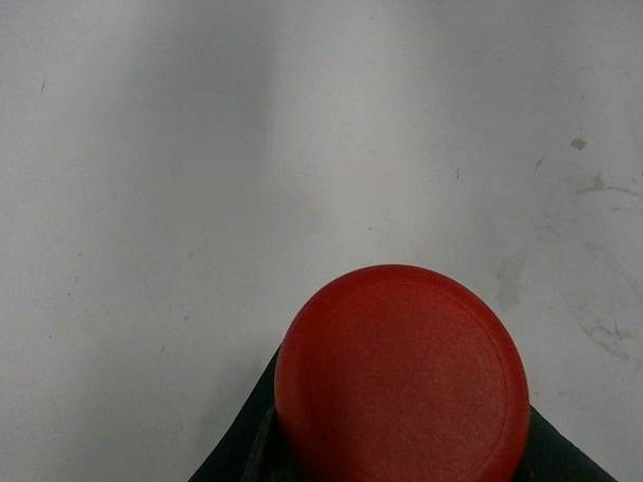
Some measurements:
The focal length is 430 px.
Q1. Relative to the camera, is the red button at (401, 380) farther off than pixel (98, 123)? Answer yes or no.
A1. No

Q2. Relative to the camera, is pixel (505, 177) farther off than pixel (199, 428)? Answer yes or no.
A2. Yes

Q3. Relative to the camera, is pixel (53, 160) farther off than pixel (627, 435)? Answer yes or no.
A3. Yes

